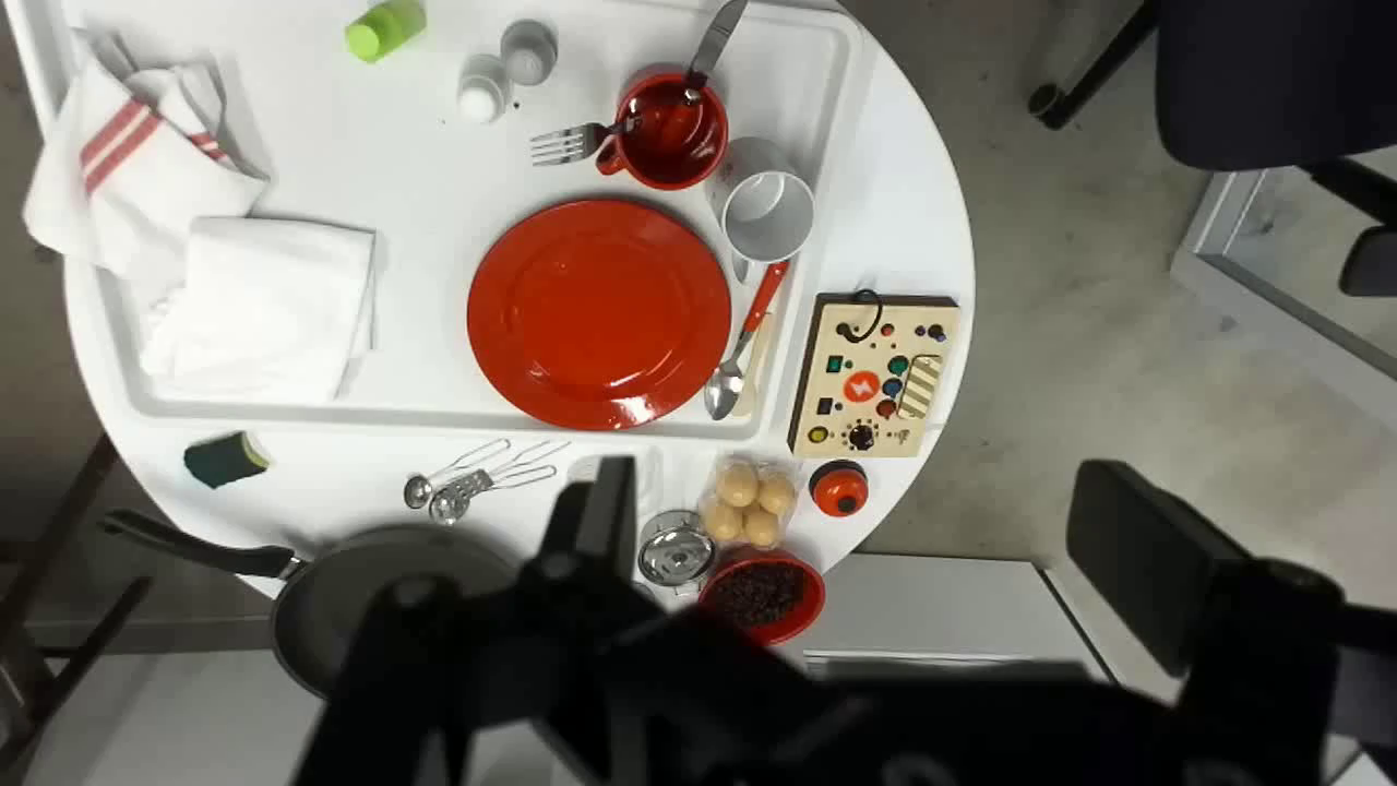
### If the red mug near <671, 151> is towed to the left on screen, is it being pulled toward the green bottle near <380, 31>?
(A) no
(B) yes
B

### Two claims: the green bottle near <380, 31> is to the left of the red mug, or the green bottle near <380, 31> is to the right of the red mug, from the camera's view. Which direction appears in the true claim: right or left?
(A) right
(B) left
B

